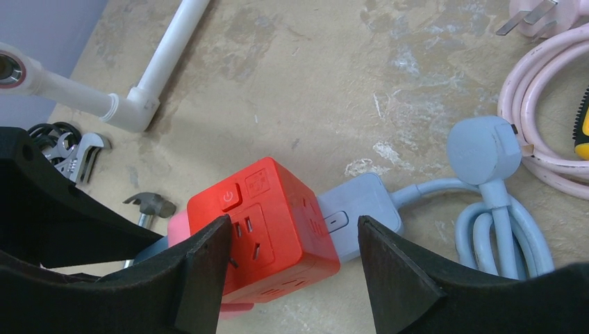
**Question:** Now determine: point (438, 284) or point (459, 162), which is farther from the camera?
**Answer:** point (459, 162)

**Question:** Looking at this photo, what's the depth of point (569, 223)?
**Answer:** 163 millimetres

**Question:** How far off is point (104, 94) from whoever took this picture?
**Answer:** 314 millimetres

